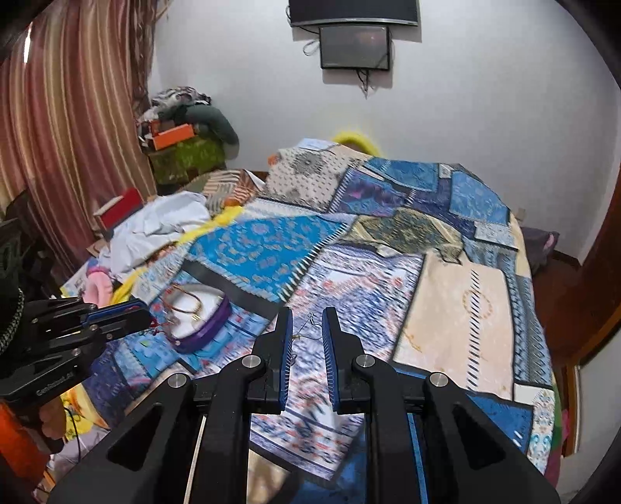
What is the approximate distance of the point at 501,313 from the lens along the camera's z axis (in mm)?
248

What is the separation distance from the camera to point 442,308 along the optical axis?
0.885ft

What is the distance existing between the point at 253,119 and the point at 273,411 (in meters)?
1.80

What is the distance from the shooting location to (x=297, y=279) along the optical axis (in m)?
0.35

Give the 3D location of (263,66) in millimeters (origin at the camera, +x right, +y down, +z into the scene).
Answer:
(-258, -1256, 1205)

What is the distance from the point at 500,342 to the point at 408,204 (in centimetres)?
47.5

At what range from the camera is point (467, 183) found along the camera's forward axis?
603 mm

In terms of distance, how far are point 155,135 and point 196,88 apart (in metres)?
0.61

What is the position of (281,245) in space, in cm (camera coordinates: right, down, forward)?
(-3.6, -2.0, 42.1)

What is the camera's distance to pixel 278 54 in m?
1.12

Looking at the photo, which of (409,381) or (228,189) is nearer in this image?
(409,381)

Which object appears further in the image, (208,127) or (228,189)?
(208,127)

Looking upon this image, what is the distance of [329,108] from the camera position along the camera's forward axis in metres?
1.27

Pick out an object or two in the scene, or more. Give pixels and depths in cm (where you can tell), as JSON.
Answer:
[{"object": "patchwork bedspread", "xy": [388, 248], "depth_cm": 38.7}, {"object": "thin silver chain", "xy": [309, 324]}, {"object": "screen", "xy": [355, 47]}]

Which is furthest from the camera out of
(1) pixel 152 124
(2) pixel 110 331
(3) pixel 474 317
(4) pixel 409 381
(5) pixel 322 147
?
(1) pixel 152 124

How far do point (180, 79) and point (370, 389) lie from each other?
2300mm

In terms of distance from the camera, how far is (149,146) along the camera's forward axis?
1.33m

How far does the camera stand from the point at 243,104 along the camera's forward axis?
4.706 feet
